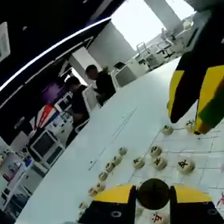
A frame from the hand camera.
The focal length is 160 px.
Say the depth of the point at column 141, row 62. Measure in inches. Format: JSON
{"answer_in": 172.8}
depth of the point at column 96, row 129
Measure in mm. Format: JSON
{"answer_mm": 820}
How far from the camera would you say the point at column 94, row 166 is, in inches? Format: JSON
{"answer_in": 19.0}
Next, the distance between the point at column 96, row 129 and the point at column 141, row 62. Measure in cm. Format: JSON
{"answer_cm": 397.8}
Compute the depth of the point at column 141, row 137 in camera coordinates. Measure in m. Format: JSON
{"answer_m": 0.409}
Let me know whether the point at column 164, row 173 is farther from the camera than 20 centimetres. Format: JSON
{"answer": true}
